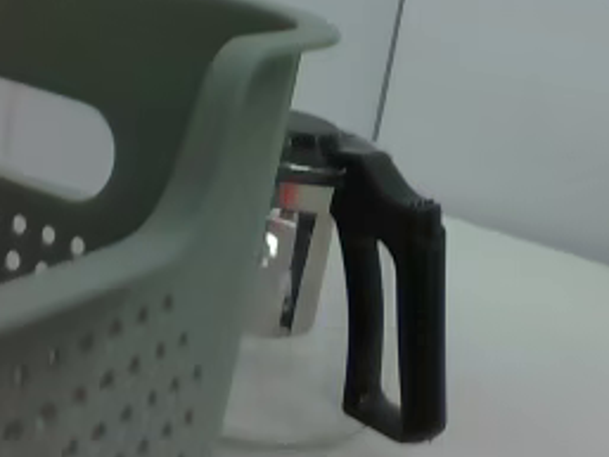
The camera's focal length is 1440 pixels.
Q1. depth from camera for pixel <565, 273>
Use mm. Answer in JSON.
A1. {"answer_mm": 875}

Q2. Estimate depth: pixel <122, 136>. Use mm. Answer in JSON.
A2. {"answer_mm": 370}

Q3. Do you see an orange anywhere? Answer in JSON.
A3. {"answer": false}

